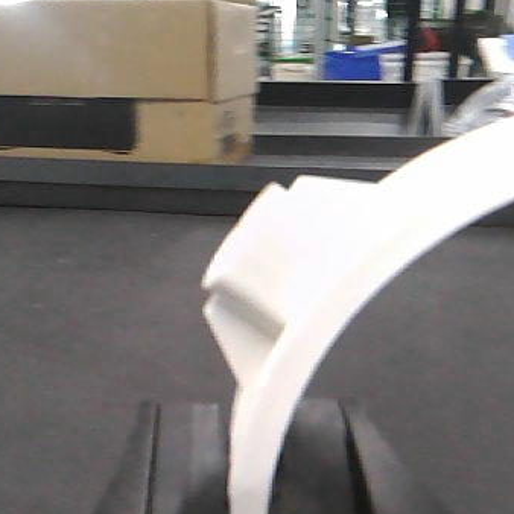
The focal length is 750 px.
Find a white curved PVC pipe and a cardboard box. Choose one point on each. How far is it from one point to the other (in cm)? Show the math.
White curved PVC pipe: pixel (317, 245), depth ≈ 9.7 cm
Cardboard box: pixel (114, 79), depth ≈ 102.4 cm
Difference across the image ≈ 30.1 cm
Depth difference = 102.4 − 9.7 = 92.7 cm
Straight-line distance = √(difference across the image² + depth difference²) = √(30.1² + 92.7²) = 97.5 cm
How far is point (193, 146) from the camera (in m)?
1.04
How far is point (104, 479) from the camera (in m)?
0.58
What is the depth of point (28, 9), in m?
1.02
